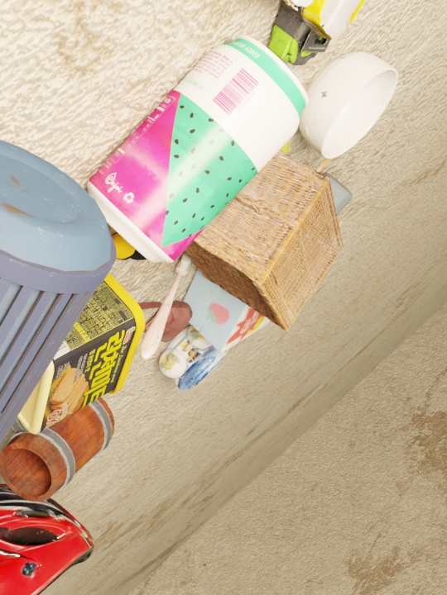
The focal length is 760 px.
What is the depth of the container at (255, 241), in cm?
73.6
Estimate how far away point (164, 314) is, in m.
0.732
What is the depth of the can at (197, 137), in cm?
56.9
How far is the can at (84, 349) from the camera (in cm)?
68.6
